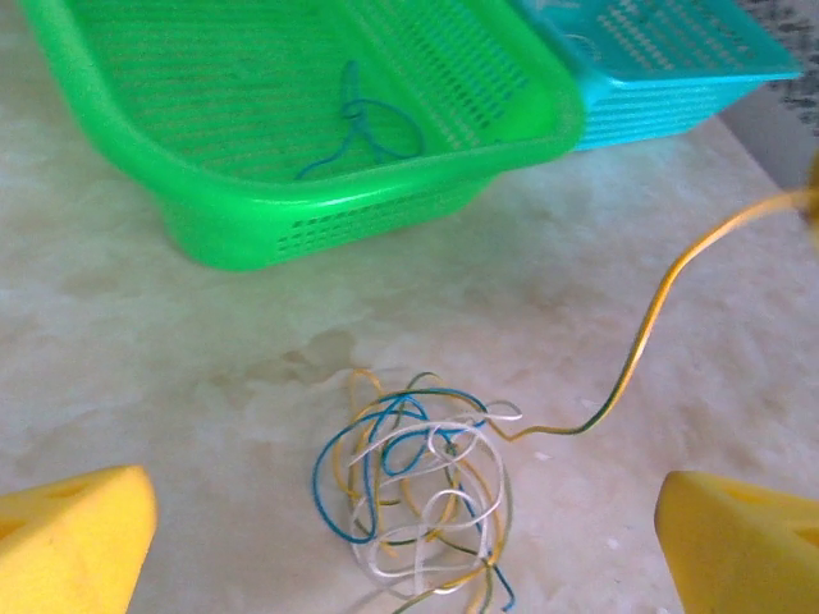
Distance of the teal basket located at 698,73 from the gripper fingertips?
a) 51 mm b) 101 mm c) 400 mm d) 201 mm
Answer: c
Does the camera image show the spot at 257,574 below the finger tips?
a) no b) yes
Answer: b
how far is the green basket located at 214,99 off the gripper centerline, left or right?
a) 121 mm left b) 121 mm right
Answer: a
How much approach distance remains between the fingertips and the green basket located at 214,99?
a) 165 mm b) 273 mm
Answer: b
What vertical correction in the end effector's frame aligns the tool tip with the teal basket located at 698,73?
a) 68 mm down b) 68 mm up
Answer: b
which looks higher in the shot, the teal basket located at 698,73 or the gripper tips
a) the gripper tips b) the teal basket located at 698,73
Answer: b
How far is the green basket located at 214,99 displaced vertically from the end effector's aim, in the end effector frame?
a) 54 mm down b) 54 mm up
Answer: b
